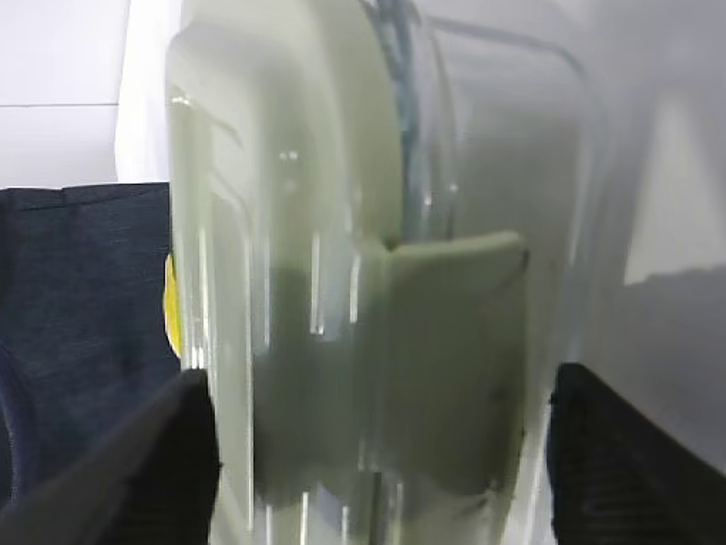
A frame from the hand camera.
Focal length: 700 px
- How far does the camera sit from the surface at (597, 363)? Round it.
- 13cm
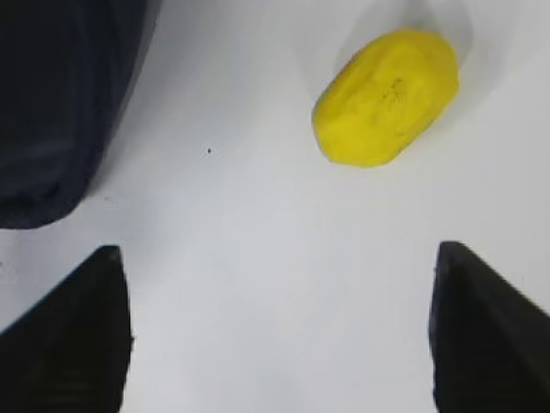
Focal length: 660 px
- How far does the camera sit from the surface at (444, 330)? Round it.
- 11cm
